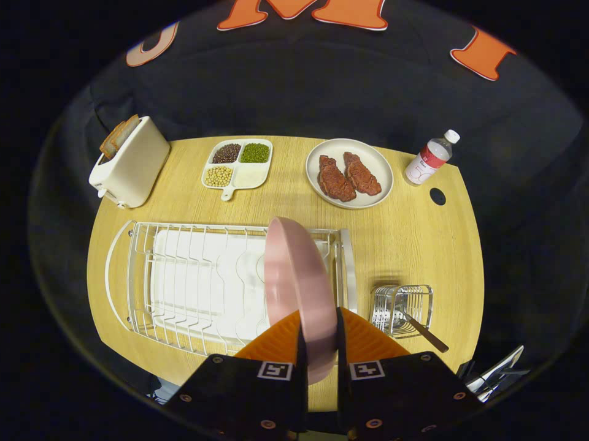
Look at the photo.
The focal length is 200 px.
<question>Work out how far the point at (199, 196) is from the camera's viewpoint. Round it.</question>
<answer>Approximately 41 cm</answer>
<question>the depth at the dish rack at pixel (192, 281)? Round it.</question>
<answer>Approximately 33 cm</answer>
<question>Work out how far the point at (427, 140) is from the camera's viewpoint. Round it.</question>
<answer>Approximately 44 cm</answer>
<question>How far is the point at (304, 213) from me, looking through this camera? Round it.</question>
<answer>Approximately 39 cm</answer>
